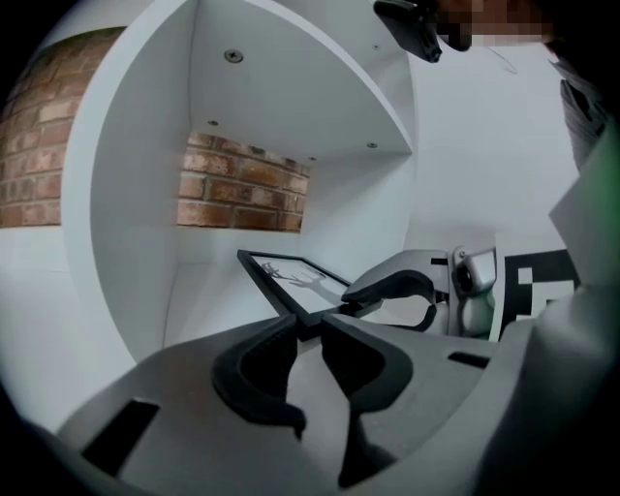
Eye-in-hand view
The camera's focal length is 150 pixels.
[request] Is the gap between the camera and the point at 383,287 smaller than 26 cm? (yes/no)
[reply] Yes.
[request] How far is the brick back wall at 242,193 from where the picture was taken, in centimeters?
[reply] 36.7 cm.
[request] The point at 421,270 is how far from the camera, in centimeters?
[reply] 10.9 cm.
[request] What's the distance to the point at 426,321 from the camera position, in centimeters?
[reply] 9.5 cm.
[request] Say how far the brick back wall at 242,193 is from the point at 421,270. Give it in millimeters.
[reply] 418 mm.
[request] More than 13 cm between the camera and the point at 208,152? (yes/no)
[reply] Yes.
